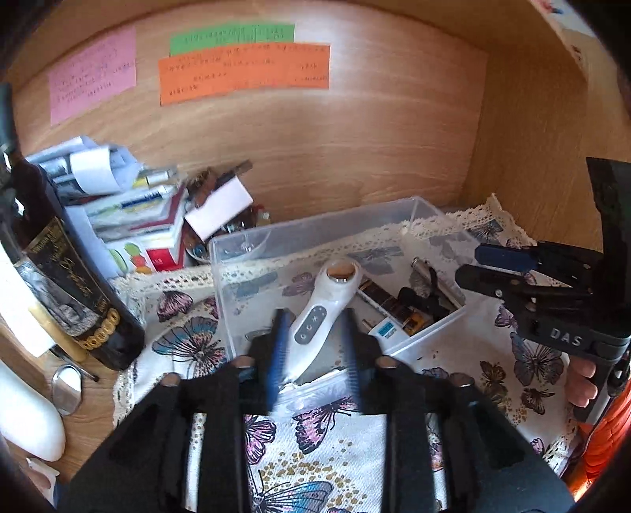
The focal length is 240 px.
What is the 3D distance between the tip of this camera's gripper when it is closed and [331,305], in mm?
89

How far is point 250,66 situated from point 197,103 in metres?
0.075

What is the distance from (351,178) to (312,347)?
0.843ft

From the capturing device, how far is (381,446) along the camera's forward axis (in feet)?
0.456

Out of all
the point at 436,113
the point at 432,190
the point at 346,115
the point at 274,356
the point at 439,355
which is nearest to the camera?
the point at 274,356

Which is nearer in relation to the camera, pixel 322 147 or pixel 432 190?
pixel 322 147

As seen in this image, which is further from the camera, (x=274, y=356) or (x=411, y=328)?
(x=411, y=328)

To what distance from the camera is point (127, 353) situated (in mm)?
173

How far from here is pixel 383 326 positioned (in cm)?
18.3

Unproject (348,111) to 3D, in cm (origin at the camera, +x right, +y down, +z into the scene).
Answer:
(4.4, -19.3, 28.4)

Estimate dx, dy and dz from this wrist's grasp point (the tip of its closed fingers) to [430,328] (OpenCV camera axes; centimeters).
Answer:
(7.7, 1.4, 1.3)

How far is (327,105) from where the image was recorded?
0.886ft

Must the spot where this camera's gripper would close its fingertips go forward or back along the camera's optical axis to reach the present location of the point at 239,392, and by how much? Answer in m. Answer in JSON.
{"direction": "back", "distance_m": 0.059}

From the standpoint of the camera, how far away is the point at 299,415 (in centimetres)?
16.0

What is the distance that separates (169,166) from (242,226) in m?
0.128

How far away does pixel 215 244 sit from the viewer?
21.4 cm

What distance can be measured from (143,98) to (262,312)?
0.287 metres

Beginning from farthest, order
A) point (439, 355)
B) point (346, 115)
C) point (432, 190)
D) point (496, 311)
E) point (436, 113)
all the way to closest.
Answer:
point (432, 190)
point (436, 113)
point (346, 115)
point (496, 311)
point (439, 355)

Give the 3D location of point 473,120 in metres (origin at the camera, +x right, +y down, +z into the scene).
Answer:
(0.301, -0.255, 0.336)

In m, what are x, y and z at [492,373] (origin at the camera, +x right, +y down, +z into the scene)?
(0.180, 0.120, 0.176)

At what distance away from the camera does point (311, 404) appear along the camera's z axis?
0.166 m

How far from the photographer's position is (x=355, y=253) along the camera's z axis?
0.312 metres

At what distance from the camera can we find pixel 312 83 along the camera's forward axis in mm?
245

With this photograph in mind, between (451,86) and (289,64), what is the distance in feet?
0.891

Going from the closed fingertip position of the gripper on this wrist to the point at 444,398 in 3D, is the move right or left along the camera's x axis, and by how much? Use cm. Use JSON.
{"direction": "right", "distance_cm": 4.4}

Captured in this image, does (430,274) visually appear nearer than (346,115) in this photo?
Yes

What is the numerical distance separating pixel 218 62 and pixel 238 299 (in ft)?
0.892
